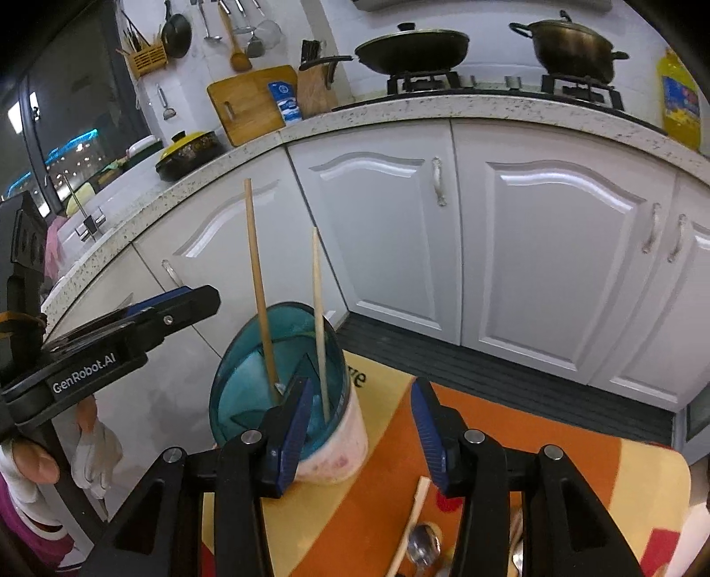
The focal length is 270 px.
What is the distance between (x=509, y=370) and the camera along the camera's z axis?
75.8 centimetres

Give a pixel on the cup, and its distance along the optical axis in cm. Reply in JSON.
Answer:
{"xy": [337, 444], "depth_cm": 17.0}

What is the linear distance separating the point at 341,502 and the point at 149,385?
550 mm

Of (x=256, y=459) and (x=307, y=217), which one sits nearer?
(x=256, y=459)

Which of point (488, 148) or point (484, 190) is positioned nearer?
point (488, 148)

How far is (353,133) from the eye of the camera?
503 mm

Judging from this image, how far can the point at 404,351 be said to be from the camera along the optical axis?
0.94 m

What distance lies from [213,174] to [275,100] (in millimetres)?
550

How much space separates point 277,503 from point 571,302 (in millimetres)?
659

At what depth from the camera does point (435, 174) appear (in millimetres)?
468

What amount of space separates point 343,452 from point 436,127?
1.709ft

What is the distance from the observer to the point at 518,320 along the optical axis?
61.7cm

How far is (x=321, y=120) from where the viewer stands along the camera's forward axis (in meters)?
0.49

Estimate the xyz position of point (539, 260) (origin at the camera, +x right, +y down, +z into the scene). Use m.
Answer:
(0.379, -0.115, 0.471)

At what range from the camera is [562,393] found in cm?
63.8

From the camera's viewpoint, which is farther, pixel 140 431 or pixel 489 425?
pixel 140 431

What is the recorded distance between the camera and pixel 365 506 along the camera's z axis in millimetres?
212

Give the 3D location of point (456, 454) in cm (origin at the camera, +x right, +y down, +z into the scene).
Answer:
(3.0, 4.2, 7.1)
